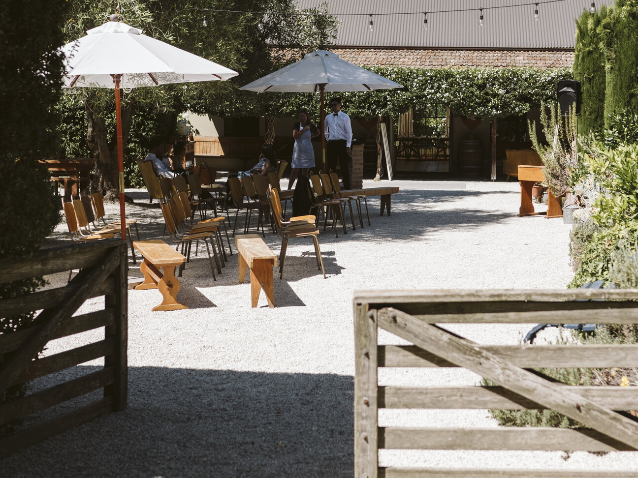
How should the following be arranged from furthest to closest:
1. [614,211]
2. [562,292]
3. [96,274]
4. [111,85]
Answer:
[111,85], [614,211], [96,274], [562,292]

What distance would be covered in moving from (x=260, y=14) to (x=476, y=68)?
330 inches

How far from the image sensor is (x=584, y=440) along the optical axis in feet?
12.1

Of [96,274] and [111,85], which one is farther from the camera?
[111,85]

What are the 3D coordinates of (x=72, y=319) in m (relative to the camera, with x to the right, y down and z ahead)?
(-1.43, 0.46, 5.10)

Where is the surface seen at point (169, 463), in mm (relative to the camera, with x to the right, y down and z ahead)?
(-784, 1178, 4668)

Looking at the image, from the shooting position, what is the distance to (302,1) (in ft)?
95.9

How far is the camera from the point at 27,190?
4.49 m

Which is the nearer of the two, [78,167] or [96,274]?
[96,274]

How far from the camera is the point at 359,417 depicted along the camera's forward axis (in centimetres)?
373

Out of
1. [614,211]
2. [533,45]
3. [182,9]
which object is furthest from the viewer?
[533,45]

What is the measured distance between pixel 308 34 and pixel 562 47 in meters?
10.5

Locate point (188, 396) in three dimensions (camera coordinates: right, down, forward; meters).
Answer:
(-0.86, 1.04, 5.81)

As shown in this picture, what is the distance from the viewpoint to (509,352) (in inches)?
144

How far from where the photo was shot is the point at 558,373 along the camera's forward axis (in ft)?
17.3

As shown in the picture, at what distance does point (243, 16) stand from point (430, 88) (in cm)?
1112

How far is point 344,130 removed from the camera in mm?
16659

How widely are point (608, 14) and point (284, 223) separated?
732 centimetres

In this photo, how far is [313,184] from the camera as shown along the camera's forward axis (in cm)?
1340

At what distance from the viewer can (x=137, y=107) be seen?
20172 mm

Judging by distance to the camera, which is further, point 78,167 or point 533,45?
point 533,45

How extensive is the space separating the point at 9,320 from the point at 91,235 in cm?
557

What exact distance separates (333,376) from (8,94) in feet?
9.89
